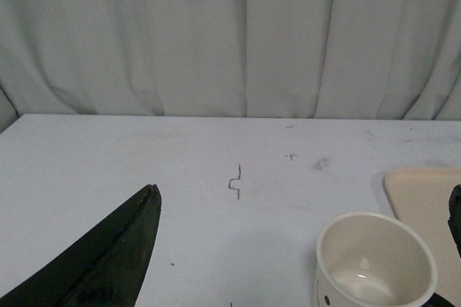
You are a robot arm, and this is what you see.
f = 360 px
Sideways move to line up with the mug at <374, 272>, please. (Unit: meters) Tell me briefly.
0.105 metres right to line up with the mug at <374, 272>.
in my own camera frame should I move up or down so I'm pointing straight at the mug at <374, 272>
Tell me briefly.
In the picture, down.
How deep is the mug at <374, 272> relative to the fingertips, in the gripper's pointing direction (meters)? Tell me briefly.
0.157 metres from the fingertips.
